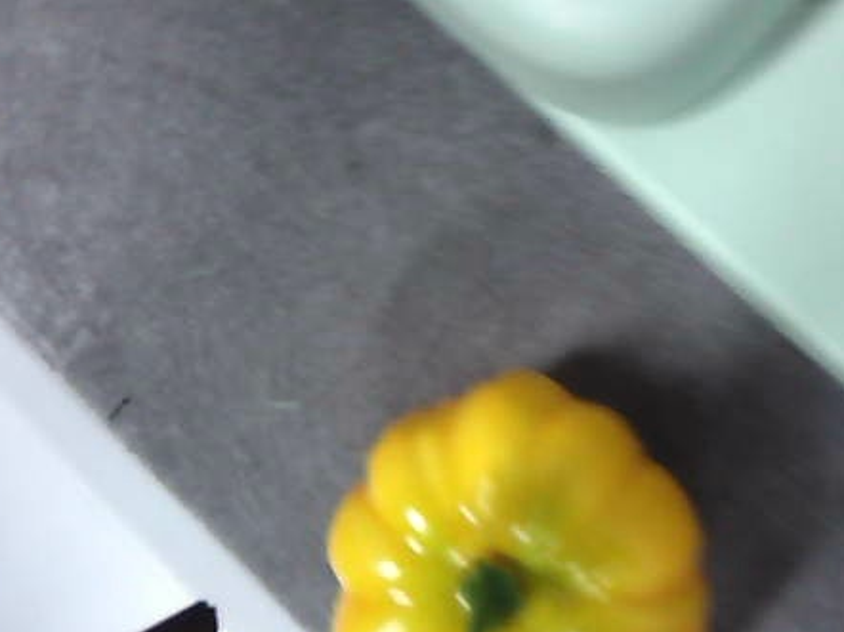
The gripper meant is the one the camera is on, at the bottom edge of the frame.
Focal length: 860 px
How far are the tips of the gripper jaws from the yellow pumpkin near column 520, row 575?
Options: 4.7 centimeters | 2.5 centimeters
4.7 centimeters
